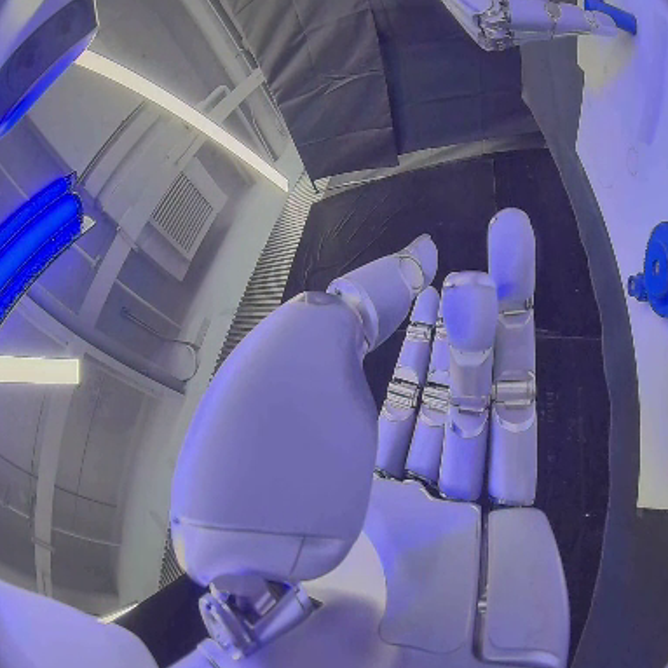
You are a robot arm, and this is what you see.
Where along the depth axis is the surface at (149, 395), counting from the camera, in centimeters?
144.4 cm
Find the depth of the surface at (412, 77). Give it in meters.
0.775 m
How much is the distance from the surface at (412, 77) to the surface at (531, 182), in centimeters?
63.6 cm
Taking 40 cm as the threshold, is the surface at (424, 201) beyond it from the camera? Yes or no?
yes
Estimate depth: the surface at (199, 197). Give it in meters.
1.676 m
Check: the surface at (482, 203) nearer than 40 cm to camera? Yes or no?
no
